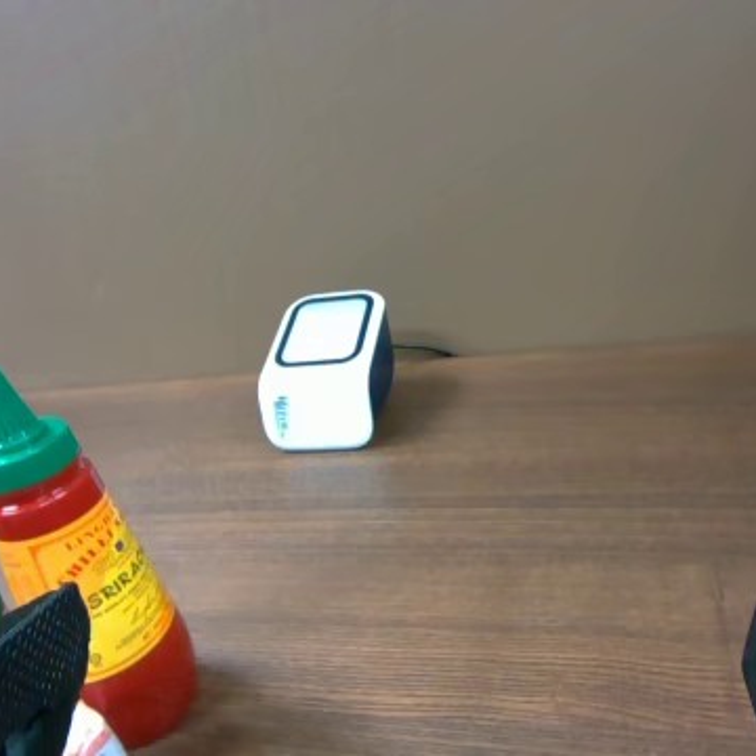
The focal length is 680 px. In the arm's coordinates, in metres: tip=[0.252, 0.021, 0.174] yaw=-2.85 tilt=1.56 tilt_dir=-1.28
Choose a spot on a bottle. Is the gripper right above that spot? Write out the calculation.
Bottle: pixel (61, 536)
Going straight down, the gripper lands: below the image
Offset right in the image ≈ -0.152 m
Offset up in the image ≈ 0.140 m
Image right, in the arm's axes = (cos(yaw), sin(yaw)) = (cos(-2.85), sin(-2.85)) = (-0.958, -0.287)
Image up, in the arm's axes = (-sin(yaw), cos(yaw)) = (0.287, -0.958)
Move = offset right × image right + offset up × image up = -0.152 × (-0.958, -0.287) + 0.140 × (0.287, -0.958) = (0.186, -0.090) m
Target = tip + move = (0.252, 0.021) + (0.186, -0.090) = (0.438, -0.069) m
Length of the move = √(0.186² + (-0.090)²) = 0.207 m
Lined up (within 0.02 m)? 0.207 ≥ 0.02, so no
